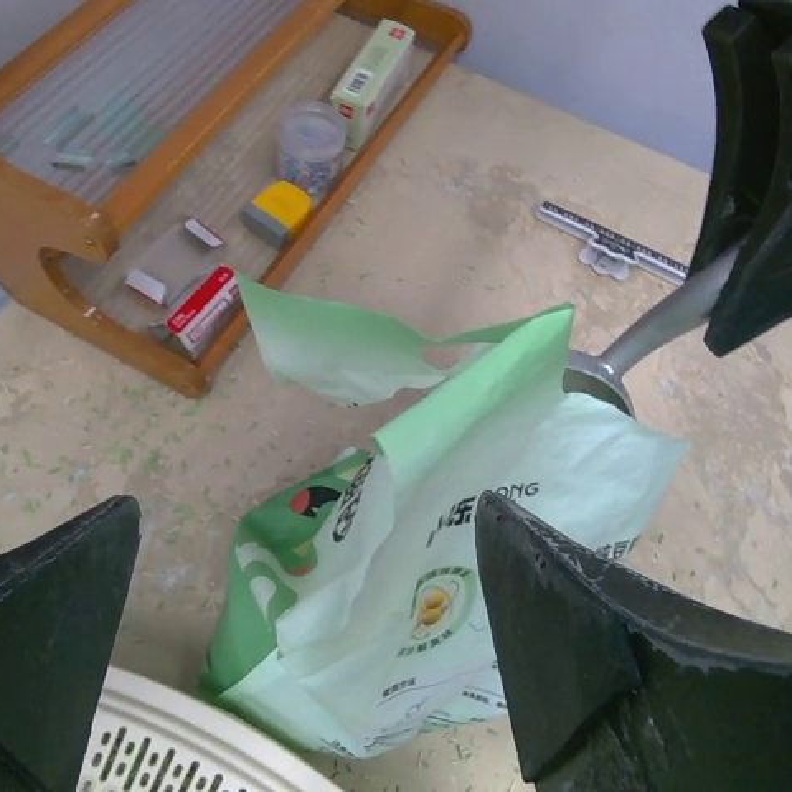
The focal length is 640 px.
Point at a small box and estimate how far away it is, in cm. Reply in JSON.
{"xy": [375, 75], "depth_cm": 57.0}
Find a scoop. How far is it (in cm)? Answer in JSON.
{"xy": [594, 375], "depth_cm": 29.5}
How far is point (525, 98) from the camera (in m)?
0.652
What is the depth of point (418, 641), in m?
0.279
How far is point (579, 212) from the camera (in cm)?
59.2
